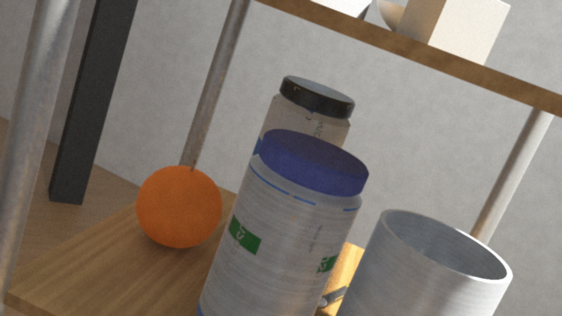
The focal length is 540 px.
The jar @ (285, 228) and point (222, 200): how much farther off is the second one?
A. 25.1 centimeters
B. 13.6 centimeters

A

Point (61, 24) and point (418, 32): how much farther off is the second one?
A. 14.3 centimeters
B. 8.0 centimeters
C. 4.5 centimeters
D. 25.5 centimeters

B

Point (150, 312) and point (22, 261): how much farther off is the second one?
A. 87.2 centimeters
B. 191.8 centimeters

B

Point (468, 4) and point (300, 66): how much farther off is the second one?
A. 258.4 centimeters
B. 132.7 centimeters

A

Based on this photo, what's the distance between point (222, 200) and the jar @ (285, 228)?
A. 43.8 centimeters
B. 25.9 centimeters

B

